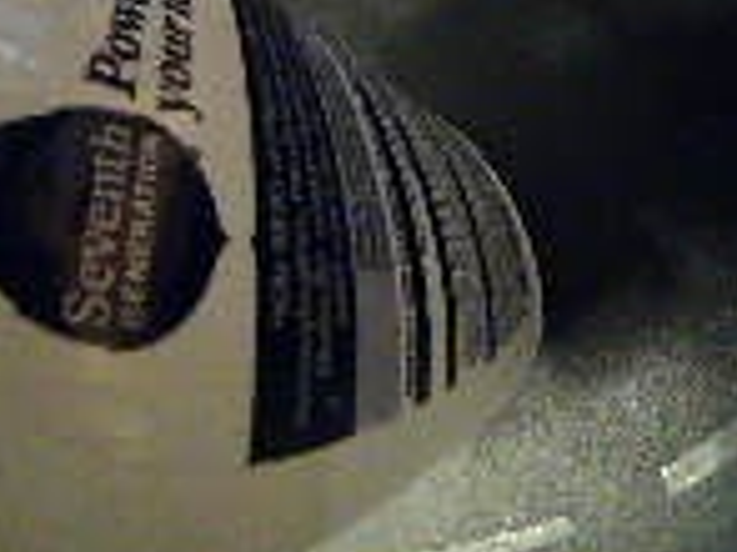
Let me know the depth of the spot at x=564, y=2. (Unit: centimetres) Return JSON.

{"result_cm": 11.1}

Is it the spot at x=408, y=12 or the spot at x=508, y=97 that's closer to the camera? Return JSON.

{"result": "spot at x=508, y=97"}

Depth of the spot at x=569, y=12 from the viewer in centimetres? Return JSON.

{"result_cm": 11.1}

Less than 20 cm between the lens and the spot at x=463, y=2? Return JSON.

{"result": true}

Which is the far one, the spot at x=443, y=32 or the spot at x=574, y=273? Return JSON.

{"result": "spot at x=443, y=32"}

